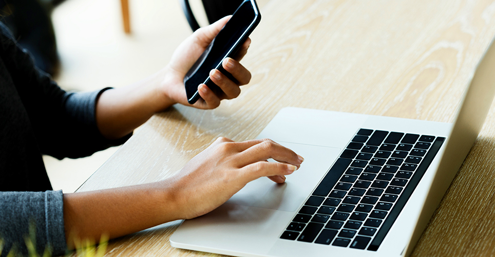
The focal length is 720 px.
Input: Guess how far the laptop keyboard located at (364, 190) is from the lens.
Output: 92.0 centimeters
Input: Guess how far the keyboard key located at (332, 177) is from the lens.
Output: 96.2 centimeters
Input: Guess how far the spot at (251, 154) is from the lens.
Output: 93.5 centimeters
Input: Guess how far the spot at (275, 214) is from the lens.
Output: 90.1 centimeters
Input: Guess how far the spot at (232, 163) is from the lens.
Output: 93.0 centimeters
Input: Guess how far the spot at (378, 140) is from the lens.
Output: 102.6 centimeters
